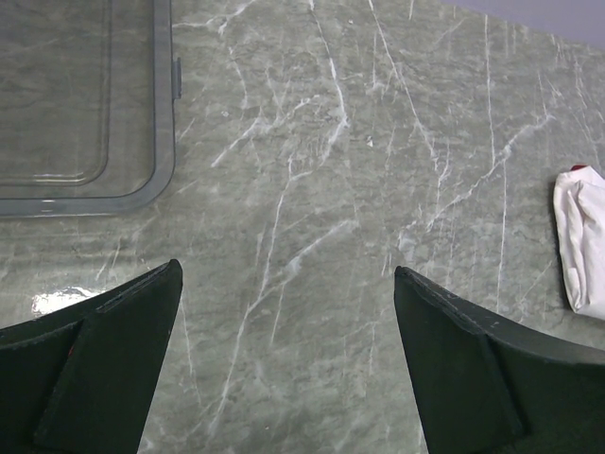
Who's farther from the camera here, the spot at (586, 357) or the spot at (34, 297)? the spot at (34, 297)
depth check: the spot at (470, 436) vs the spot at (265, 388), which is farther the spot at (265, 388)
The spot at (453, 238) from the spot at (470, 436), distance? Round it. 40 centimeters
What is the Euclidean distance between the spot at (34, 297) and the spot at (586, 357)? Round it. 35 centimeters
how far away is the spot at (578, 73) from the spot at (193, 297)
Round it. 78 centimeters
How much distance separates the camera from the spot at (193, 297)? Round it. 33 centimeters
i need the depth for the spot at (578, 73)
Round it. 67 centimeters
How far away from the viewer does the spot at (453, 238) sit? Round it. 45 centimeters
